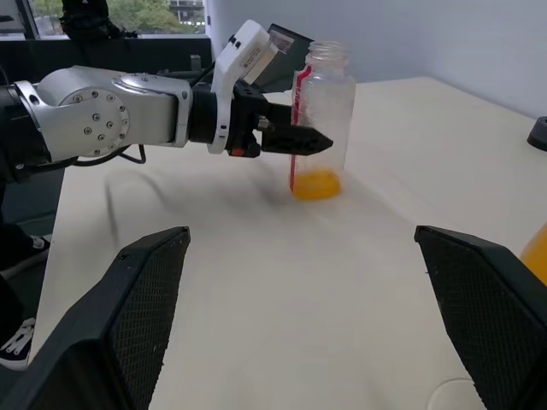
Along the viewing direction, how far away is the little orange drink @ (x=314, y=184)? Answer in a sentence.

The depth is 371 mm.

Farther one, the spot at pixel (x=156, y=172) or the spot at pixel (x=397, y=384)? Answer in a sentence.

That would be the spot at pixel (x=156, y=172).

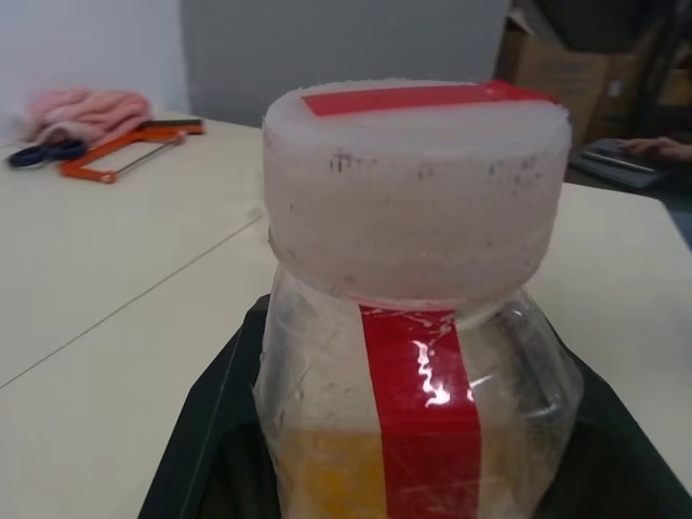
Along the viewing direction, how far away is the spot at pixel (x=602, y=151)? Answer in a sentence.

The depth is 954 mm.

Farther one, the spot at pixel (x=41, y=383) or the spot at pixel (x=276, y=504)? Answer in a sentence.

That would be the spot at pixel (x=41, y=383).

